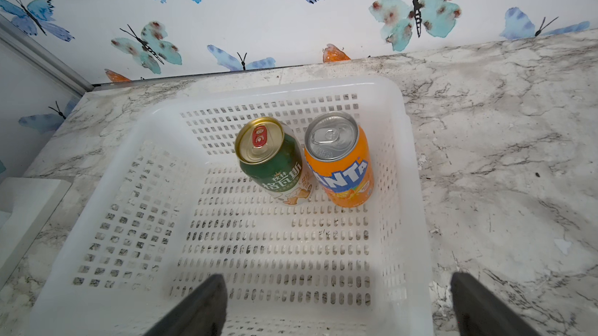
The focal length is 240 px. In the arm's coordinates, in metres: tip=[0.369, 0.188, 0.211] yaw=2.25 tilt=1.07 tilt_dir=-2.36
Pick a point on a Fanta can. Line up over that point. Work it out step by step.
Fanta can: at (341, 169)
Going straight down, the gripper lands at: (368, 314)
Gap right in the image: about -0.011 m
Gap up in the image: about 0.103 m
Image right, in the arm's axes = (cos(yaw), sin(yaw)) = (cos(2.25), sin(2.25)) = (-0.628, 0.778)
Image up, in the arm's axes = (-sin(yaw), cos(yaw)) = (-0.778, -0.628)
Move = gap right * image right + gap up * image up = -0.011 * (-0.628, 0.778) + 0.103 * (-0.778, -0.628) = (-0.073, -0.073) m
Target = tip + move = (0.369, 0.188) + (-0.073, -0.073) = (0.296, 0.115) m
Length of the move = sqrt((-0.073)^2 + (-0.073)^2) = 0.103 m
Lined up before moving (within 0.02 m)? 0.103 >= 0.02, so no
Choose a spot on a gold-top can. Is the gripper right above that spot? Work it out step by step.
Gold-top can: at (269, 161)
Going straight down, the gripper lands at: (368, 314)
Gap right in the image: about -0.080 m
Gap up in the image: about 0.113 m
Image right, in the arm's axes = (cos(yaw), sin(yaw)) = (cos(2.25), sin(2.25)) = (-0.628, 0.778)
Image up, in the arm's axes = (-sin(yaw), cos(yaw)) = (-0.778, -0.628)
Move = gap right * image right + gap up * image up = -0.080 * (-0.628, 0.778) + 0.113 * (-0.778, -0.628) = (-0.038, -0.133) m
Target = tip + move = (0.369, 0.188) + (-0.038, -0.133) = (0.331, 0.055) m
Length of the move = sqrt((-0.038)^2 + (-0.133)^2) = 0.138 m
Lined up (within 0.02 m)? 0.138 >= 0.02, so no
